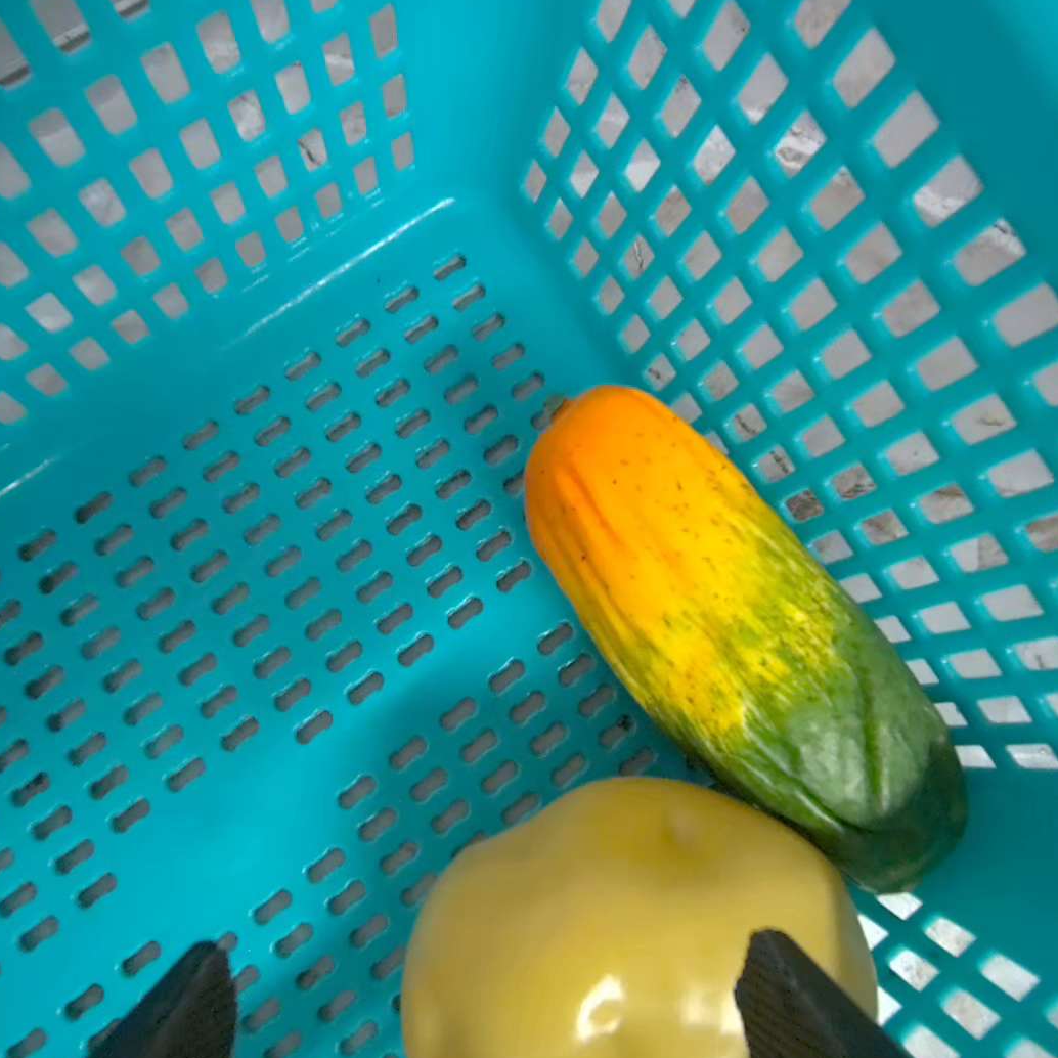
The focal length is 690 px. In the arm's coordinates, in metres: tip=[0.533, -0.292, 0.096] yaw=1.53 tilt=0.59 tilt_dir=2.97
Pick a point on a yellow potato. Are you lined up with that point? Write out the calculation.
Yellow potato: at (601, 964)
Going straight down, the gripper lands at: (460, 895)
Error right in the image ≈ 0.023 m
Error up in the image ≈ -0.007 m
Image right, in the arm's axes = (cos(yaw), sin(yaw)) = (cos(1.53), sin(1.53)) = (0.041, 0.999)
Image up, in the arm's axes = (-sin(yaw), cos(yaw)) = (-0.999, 0.041)
Move = error right × image right + error up × image up = 0.023 × (0.041, 0.999) + (-0.007) × (-0.999, 0.041) = (0.008, 0.023) m
Target = tip + move = (0.533, -0.292) + (0.008, 0.023) = (0.541, -0.269) m
Length of the move = √(0.008² + 0.023²) = 0.024 m
Lined up (within 0.02 m)? 0.024 ≥ 0.02, so no
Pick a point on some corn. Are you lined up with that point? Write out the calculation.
Corn: at (715, 601)
Going straight down, the gripper lands at: (460, 895)
Error right in the image ≈ 0.050 m
Error up in the image ≈ 0.053 m
Image right, in the arm's axes = (cos(yaw), sin(yaw)) = (cos(1.53), sin(1.53)) = (0.041, 0.999)
Image up, in the arm's axes = (-sin(yaw), cos(yaw)) = (-0.999, 0.041)
Move = error right × image right + error up × image up = 0.050 × (0.041, 0.999) + 0.053 × (-0.999, 0.041) = (-0.051, 0.052) m
Target = tip + move = (0.533, -0.292) + (-0.051, 0.052) = (0.482, -0.240) m
Length of the move = √((-0.051)² + 0.052²) = 0.073 m
Lined up (within 0.02 m)? 0.073 ≥ 0.02, so no
